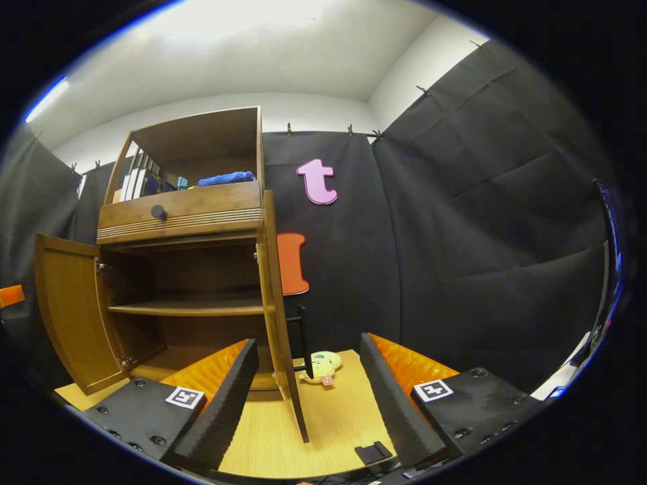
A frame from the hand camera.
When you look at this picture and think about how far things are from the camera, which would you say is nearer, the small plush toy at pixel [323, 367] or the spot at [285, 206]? the small plush toy at pixel [323, 367]
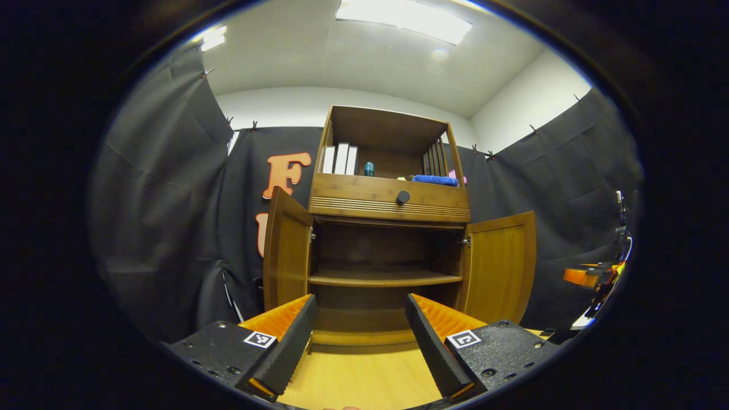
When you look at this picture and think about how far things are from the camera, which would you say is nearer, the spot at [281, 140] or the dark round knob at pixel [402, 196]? the dark round knob at pixel [402, 196]
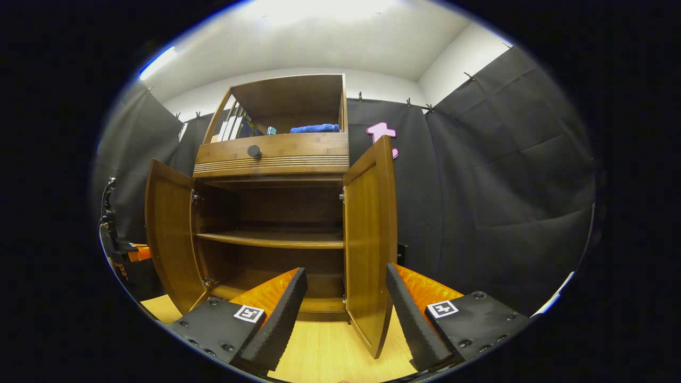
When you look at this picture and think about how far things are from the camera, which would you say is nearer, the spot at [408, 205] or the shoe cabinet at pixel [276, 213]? the shoe cabinet at pixel [276, 213]
